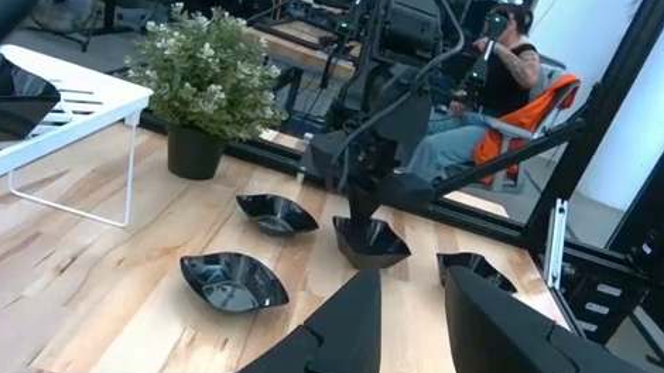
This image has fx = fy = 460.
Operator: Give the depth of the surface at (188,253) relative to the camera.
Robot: 20.1 inches
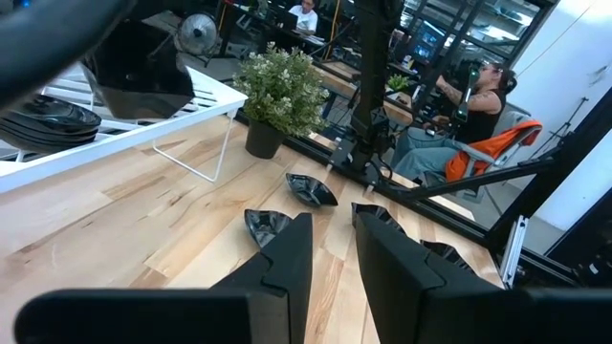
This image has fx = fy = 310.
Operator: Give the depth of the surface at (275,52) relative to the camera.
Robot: 22.9 inches
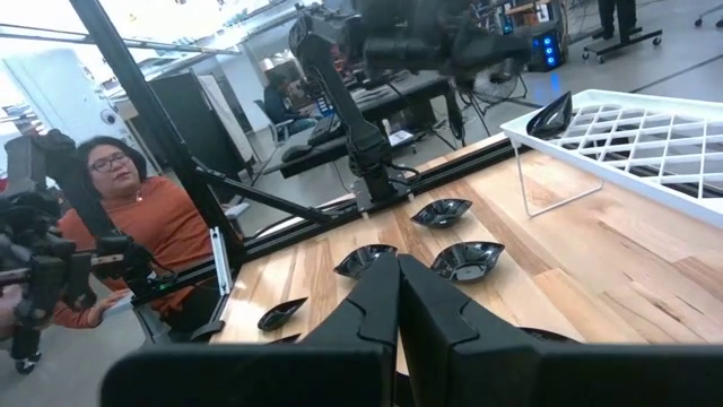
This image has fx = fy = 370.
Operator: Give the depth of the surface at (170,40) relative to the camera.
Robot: 178.6 inches
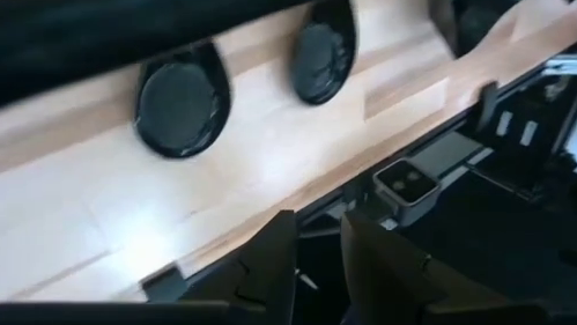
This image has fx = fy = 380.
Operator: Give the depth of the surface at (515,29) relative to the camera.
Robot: 14.8 inches
